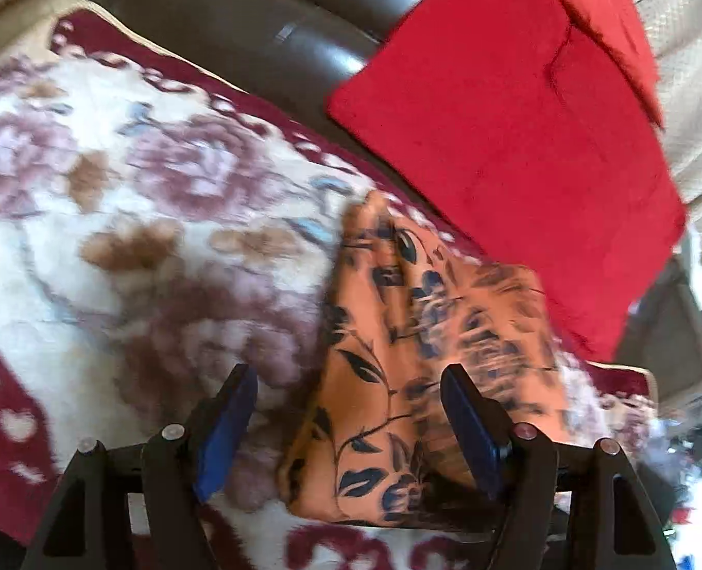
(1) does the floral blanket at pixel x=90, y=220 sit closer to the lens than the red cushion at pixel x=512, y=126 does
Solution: Yep.
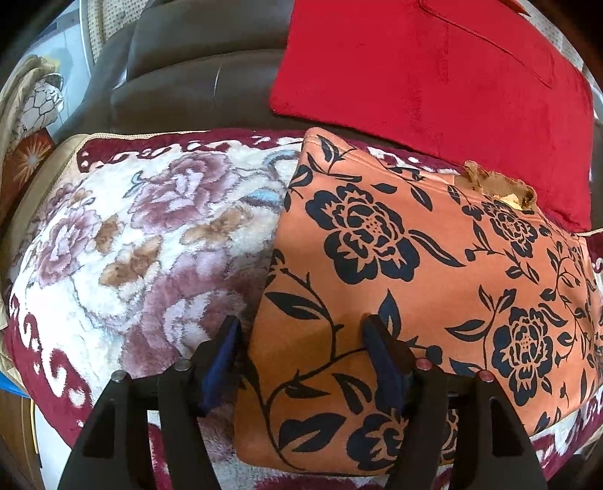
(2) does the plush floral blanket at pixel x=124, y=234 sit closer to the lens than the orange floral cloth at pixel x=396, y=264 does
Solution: Nope.
